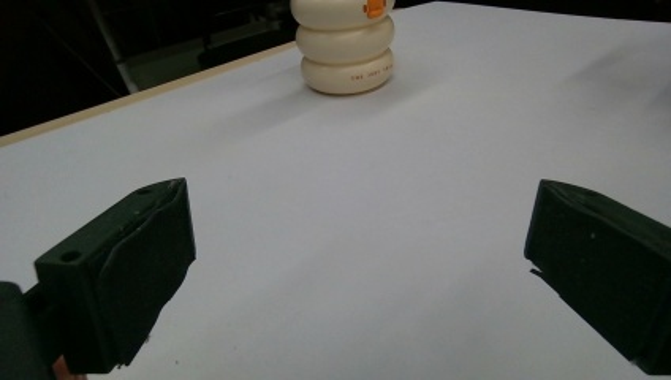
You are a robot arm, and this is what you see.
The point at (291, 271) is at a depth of 19.4 centimeters.
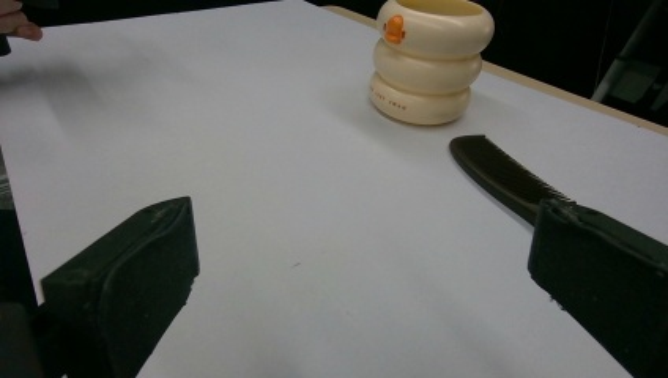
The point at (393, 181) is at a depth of 26.9 centimeters.
